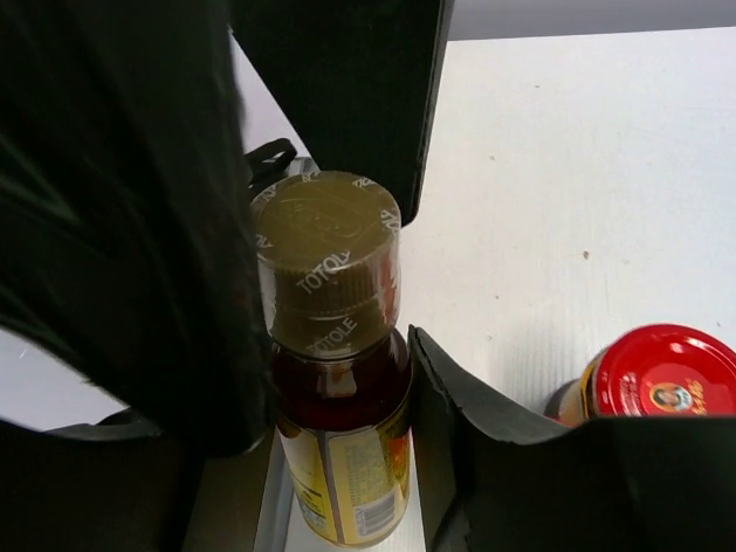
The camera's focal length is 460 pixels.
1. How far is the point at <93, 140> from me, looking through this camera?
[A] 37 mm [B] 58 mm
[A] 37 mm
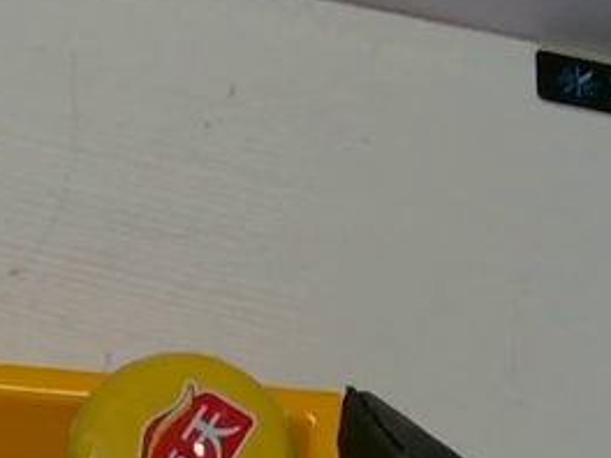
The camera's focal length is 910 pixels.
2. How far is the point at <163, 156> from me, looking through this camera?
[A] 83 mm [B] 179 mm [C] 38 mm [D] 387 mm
[D] 387 mm
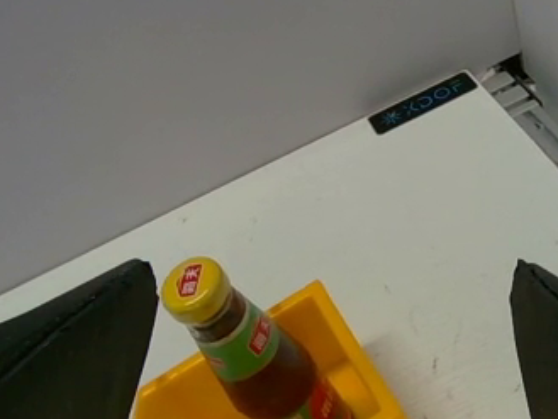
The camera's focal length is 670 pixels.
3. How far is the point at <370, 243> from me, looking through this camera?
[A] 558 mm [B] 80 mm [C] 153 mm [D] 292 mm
[A] 558 mm
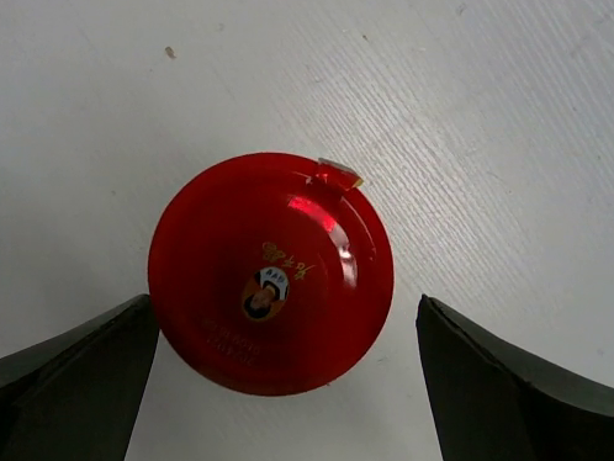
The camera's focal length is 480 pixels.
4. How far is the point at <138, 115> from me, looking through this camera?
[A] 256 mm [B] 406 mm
[A] 256 mm
